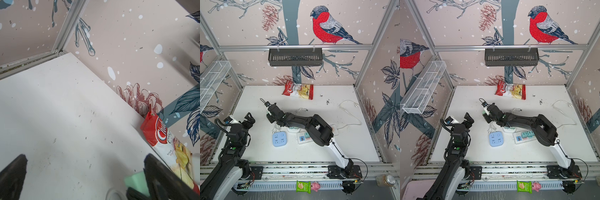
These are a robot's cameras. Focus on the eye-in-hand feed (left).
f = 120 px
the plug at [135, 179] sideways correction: right 0.090 m
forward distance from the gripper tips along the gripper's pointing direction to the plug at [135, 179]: 0.062 m
